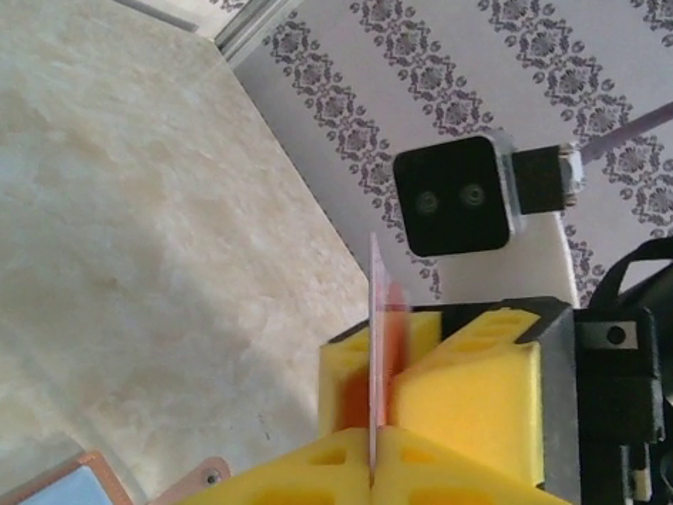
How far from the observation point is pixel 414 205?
8.28 inches

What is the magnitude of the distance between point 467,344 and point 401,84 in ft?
2.205

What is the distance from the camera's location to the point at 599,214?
66.5 cm

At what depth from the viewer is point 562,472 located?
5.35 inches

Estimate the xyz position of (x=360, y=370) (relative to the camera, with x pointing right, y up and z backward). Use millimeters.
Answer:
(6, -28, -134)

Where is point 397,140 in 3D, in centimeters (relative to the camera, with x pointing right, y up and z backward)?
(8.5, 15.5, -76.8)

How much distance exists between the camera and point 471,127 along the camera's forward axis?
2.375ft

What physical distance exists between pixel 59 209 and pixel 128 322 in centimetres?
9.1

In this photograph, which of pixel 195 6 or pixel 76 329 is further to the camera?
pixel 195 6

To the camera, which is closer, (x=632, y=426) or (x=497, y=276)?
(x=632, y=426)

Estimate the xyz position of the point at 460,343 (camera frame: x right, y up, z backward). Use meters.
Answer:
(0.032, -0.023, -0.142)

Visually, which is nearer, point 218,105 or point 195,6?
point 218,105

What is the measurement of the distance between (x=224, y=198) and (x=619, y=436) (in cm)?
45.8

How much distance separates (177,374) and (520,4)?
59.9cm

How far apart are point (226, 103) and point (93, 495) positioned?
20.48 inches

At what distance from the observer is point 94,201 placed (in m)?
0.419

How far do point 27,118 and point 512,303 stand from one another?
0.386 m

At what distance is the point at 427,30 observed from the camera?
0.739m

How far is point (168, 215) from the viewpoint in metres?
0.477

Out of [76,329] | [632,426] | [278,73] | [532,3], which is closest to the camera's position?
[632,426]

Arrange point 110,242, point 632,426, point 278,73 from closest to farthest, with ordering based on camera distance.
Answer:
point 632,426 → point 110,242 → point 278,73

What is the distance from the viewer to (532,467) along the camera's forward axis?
0.122 m

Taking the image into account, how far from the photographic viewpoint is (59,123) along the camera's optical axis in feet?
1.441
